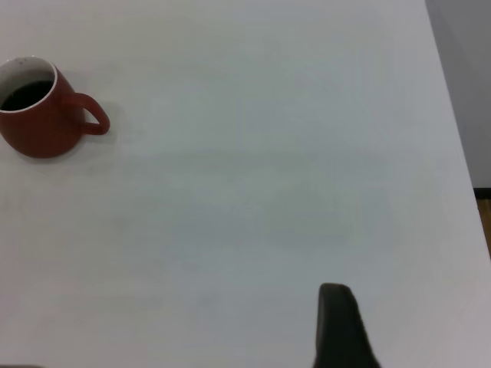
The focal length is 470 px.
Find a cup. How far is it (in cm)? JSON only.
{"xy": [38, 116], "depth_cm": 50.8}
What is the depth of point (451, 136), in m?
0.59
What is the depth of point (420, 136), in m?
0.59
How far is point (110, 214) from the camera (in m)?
0.53
